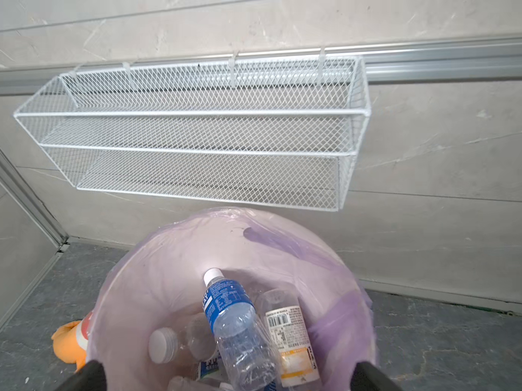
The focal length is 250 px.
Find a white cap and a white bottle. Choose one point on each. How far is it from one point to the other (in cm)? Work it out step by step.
White cap: at (163, 339), depth ≈ 33.1 cm
White bottle: at (299, 380), depth ≈ 30.3 cm
Gap in the image plane ≈ 17.3 cm
Depth gap = 33.1 − 30.3 = 2.8 cm
Straight-line distance = √(gap in the image plane² + depth gap²) = √(17.3² + 2.8²) = 17.5 cm
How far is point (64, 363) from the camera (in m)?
0.531
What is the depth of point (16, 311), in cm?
63.1
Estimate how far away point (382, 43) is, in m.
0.289
